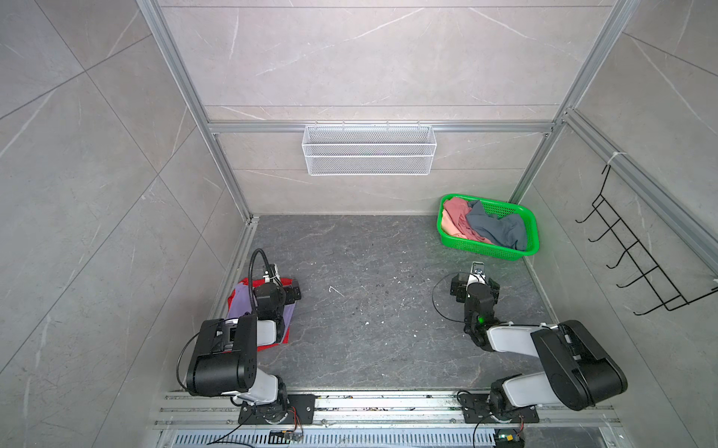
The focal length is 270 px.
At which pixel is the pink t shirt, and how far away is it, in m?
(455, 221), 1.059 m
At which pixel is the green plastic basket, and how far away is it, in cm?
(493, 207), 115.9 cm
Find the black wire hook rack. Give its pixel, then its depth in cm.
(607, 212), 76.3 cm
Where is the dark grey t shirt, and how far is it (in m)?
(509, 231), 1.080 m
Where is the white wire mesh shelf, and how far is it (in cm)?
(322, 153), 89.5 cm
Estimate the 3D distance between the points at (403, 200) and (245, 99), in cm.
70.1
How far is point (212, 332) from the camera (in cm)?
48.7
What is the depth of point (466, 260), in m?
1.082
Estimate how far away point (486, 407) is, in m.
0.748
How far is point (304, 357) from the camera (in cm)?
84.4
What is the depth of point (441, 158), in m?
1.051
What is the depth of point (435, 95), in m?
0.868
